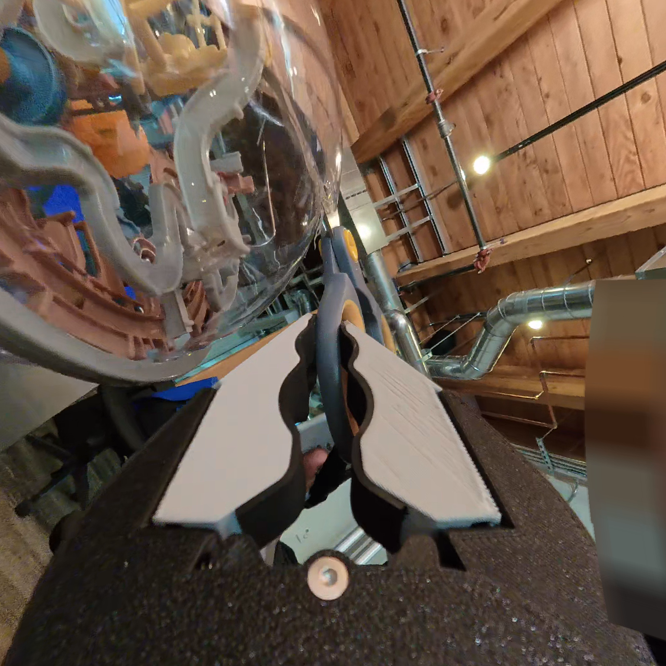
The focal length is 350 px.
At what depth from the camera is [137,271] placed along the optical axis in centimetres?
9.0

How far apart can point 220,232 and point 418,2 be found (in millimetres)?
3499

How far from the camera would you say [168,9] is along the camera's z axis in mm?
78

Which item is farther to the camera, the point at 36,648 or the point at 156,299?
the point at 156,299

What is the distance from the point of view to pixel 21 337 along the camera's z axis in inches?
3.31

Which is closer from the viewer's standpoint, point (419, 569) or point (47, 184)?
point (419, 569)

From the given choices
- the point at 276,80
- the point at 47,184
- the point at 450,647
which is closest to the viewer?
the point at 450,647

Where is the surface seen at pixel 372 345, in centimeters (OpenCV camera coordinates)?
(1.3, 0.5, 11.4)

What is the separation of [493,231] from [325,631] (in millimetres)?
3344

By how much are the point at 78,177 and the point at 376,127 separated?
10.941ft

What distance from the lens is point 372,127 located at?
9.854 ft

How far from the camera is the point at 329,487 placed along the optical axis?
0.898 ft

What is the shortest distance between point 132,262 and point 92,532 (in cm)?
6.0

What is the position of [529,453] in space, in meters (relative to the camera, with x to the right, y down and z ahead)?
(1.698, 1.052, 2.964)

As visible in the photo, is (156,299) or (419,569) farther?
(156,299)

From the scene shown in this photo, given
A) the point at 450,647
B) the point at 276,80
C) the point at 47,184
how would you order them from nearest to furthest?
1. the point at 450,647
2. the point at 47,184
3. the point at 276,80

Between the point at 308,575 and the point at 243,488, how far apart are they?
2.3 cm

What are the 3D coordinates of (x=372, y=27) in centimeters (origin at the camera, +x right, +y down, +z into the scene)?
(31.8, -249.0, 304.7)

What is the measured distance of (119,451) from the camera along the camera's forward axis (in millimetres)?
1808

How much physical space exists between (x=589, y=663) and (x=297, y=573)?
3.9 centimetres

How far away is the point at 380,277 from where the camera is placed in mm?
3131

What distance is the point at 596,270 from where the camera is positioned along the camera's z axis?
251.1cm

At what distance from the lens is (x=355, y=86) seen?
136.34 inches
